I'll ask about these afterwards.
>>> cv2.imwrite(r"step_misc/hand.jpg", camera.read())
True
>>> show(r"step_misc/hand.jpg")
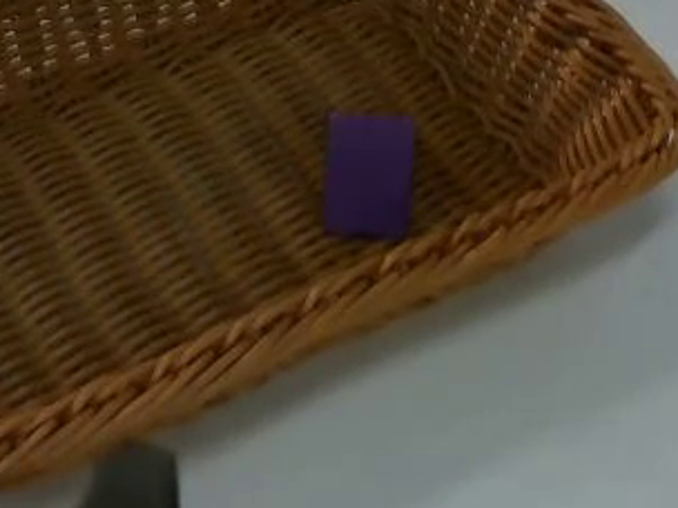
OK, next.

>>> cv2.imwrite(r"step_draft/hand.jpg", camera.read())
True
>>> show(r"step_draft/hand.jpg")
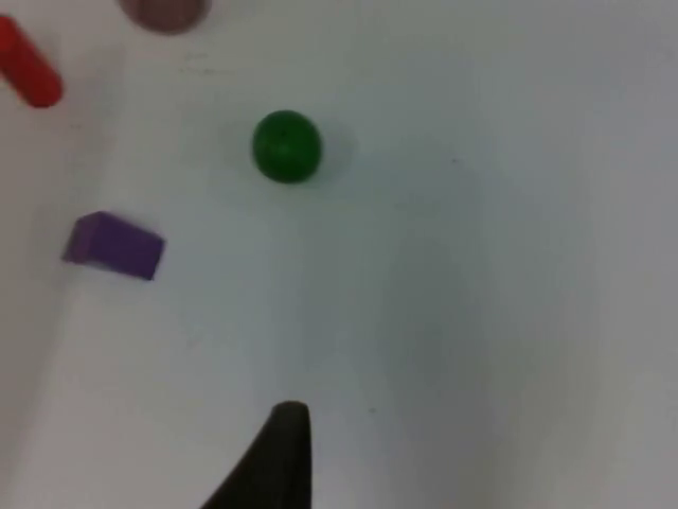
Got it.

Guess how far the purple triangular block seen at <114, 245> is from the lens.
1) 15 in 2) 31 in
1) 15 in
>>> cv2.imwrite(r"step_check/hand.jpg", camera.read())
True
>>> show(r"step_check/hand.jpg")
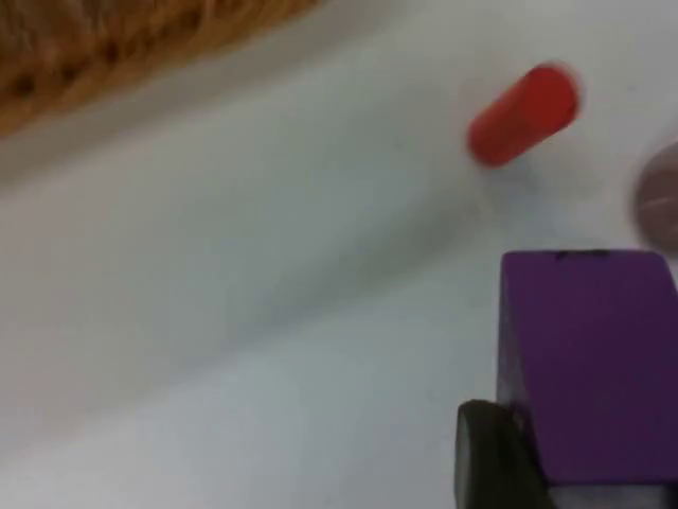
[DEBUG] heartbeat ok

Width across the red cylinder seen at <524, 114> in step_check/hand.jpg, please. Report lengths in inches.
1 in
